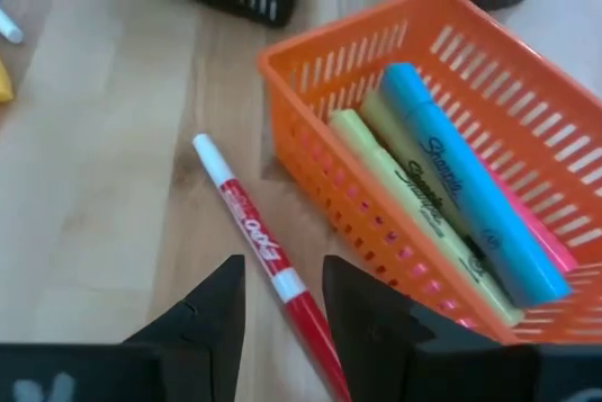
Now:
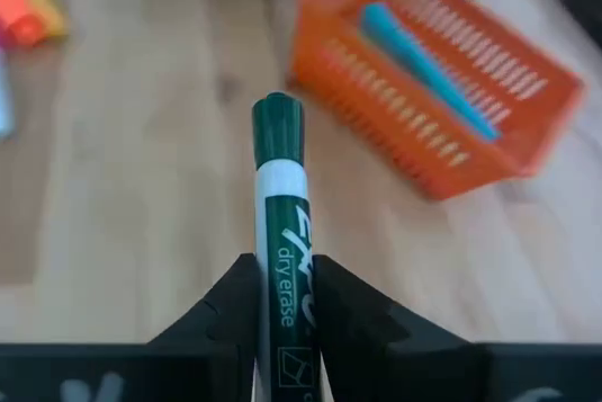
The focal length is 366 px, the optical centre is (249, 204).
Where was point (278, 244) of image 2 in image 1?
moved
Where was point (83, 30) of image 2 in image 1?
[35, 92]
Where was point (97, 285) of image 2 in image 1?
out of view
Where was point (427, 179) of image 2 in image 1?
hidden
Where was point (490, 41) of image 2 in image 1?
[572, 125]
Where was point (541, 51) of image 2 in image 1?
out of view
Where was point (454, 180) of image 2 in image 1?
hidden
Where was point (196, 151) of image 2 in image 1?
[119, 260]
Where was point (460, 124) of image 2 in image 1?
[474, 297]
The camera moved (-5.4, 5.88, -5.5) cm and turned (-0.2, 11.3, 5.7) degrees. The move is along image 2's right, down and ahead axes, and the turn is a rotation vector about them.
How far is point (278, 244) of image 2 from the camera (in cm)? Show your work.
Match in image 1: it moved, so can't triangulate
Depth ≈ 9.6 cm
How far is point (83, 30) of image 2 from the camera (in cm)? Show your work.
Match in image 1: (35, 92)
Lens distortion: small
With the camera's turn undone = (35, 92) rotated by (0.2, -11.3, -5.7) degrees = (-89, 102)
Disparity in x = -89 − 83 = -172 px
Pixels from centre = -89 − 249 = -338 px
Depth = (focal length × move right − pixels from centre × move ahead) / disparity = (366 × (-5.4) − (-338) × (-5.5)) / (-172) = (-1976.4 − 1859) / (-172) = -3835.4 / (-172) = 22.3 cm
